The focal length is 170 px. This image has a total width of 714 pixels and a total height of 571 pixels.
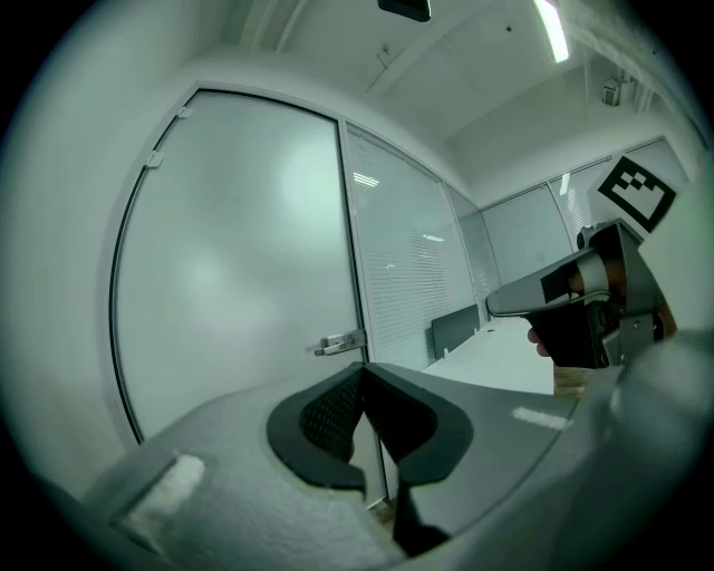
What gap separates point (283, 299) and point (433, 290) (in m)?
0.838

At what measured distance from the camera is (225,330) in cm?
40.5

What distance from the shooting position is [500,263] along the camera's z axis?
6.540 feet

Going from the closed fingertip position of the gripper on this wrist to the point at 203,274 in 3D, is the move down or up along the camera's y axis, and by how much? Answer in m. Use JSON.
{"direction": "up", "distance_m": 0.079}

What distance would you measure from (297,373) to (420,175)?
1618 mm

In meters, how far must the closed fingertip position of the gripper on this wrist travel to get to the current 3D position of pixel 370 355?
0.578

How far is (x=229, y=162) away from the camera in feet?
1.548

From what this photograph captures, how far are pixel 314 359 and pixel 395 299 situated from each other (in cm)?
45.2

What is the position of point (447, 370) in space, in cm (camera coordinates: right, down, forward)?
(40.7, 39.9, 66.3)

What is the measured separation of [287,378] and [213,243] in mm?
486

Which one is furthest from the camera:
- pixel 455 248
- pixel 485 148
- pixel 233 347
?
pixel 485 148

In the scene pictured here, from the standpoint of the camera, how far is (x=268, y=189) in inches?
21.74

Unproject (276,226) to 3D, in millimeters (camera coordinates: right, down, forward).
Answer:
(-294, -202, 550)

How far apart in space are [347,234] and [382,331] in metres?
0.448

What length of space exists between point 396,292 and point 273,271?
54.7cm

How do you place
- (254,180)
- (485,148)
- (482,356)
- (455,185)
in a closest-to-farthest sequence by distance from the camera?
(254,180), (482,356), (455,185), (485,148)

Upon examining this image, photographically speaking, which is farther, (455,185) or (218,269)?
(455,185)

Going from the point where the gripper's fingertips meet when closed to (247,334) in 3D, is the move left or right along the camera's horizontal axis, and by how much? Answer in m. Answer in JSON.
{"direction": "left", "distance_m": 0.339}

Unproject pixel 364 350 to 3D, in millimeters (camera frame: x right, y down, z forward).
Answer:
(23, 272, 650)

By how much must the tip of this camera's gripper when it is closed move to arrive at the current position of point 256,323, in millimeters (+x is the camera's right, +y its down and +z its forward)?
(-319, 70, 348)

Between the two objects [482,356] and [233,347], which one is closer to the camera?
[233,347]

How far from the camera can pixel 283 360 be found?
480 millimetres

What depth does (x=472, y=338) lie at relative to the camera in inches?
41.01

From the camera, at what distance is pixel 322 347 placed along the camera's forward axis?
22.12 inches

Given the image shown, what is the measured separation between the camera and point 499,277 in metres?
1.989

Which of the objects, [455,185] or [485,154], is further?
[485,154]

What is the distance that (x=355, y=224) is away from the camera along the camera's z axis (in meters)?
0.734
